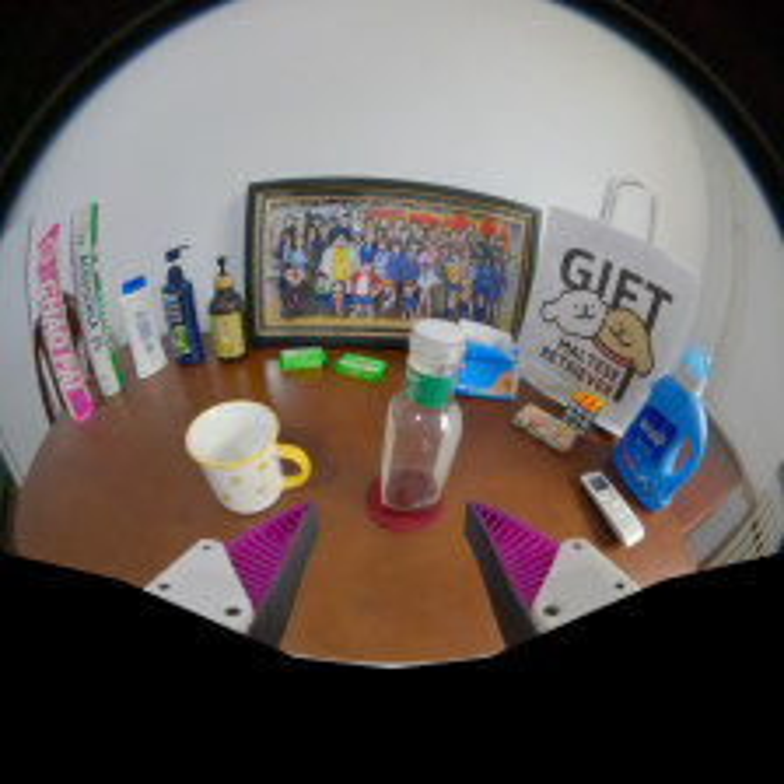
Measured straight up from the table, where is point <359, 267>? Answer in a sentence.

Point <359, 267> is 0.161 meters above the table.

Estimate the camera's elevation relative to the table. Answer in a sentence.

The lens's height over the table is 0.288 meters.

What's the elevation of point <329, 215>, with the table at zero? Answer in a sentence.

Relative to the table, the height of point <329, 215> is 0.263 meters.

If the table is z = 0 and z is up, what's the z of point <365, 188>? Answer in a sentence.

Measured up from the table, point <365, 188> is at 0.322 meters.

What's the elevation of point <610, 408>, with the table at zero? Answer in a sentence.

Measured up from the table, point <610, 408> is at 0.048 meters.

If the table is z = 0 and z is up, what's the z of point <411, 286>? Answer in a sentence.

Relative to the table, the height of point <411, 286> is 0.131 meters.

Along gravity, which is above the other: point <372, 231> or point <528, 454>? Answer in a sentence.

The one that's higher is point <372, 231>.

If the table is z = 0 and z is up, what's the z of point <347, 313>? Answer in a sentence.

Relative to the table, the height of point <347, 313> is 0.070 meters.

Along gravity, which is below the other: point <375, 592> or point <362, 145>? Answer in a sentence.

The one that's lower is point <375, 592>.

